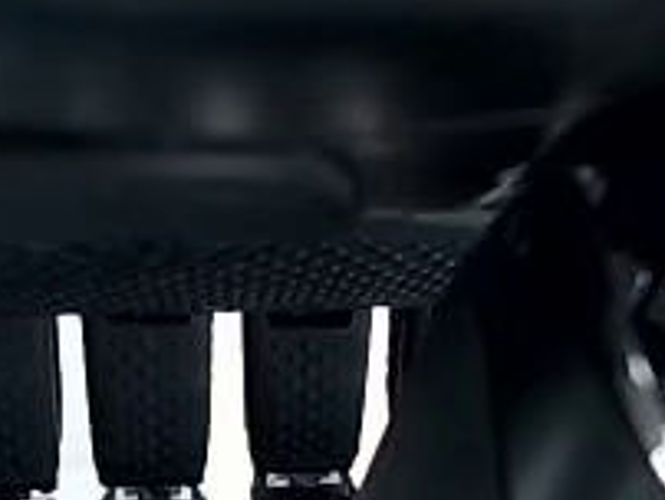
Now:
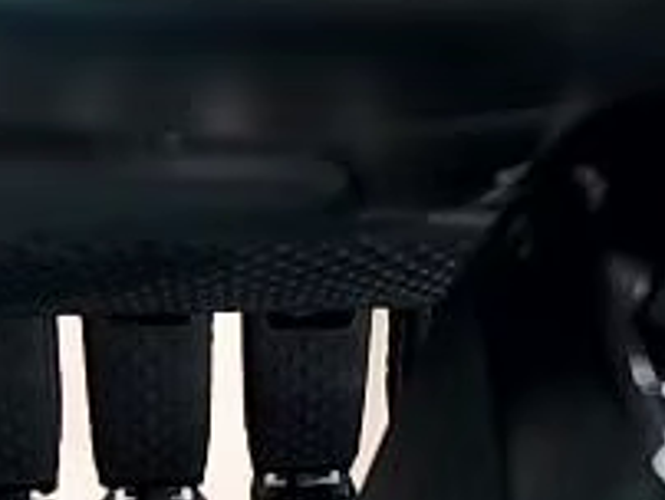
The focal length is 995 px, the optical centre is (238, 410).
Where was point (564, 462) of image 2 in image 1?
on the gripper
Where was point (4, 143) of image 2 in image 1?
on the gripper
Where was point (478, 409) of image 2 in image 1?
on the gripper
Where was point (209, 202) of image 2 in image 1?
on the gripper
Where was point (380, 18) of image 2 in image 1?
on the gripper
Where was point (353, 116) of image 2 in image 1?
on the gripper
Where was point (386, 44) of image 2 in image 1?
on the gripper
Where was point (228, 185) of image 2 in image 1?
on the gripper
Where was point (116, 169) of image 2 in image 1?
on the gripper
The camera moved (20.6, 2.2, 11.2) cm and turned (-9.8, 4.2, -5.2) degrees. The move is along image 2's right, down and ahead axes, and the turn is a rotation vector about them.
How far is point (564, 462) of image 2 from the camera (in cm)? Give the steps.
Same point in image 1: it moves with the camera, so can't triangulate
Depth by eye ≈ 7.2 cm
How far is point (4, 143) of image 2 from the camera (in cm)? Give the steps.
Same point in image 1: it moves with the camera, so can't triangulate
Depth by eye ≈ 7.0 cm
